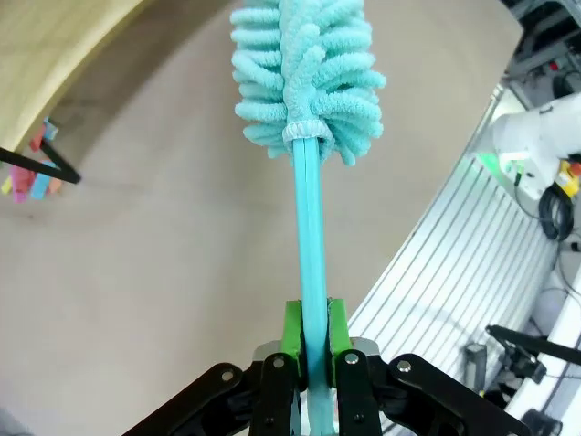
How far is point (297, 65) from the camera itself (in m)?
0.113

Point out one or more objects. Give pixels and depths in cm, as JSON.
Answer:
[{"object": "shelf", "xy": [53, 45], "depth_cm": 21.1}, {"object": "duster", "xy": [307, 73], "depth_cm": 11.1}]

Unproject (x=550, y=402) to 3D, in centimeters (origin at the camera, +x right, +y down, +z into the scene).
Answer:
(65.0, 45.9, 54.5)

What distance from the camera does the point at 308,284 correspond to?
11.8 cm

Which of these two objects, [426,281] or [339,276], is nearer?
[339,276]

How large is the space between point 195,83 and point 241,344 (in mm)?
339

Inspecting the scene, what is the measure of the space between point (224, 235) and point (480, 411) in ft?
1.162

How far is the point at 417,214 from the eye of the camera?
448 millimetres

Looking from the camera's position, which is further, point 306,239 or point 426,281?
point 426,281

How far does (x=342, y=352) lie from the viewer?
0.355 feet

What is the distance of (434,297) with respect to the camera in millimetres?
610

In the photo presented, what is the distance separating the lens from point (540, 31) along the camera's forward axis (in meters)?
1.494

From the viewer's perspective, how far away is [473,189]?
63.7 cm

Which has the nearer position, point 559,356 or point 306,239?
point 306,239

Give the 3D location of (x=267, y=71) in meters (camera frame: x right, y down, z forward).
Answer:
(-0.009, -0.057, 0.121)

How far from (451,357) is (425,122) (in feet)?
1.627

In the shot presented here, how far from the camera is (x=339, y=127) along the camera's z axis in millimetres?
127

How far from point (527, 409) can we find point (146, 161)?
918mm
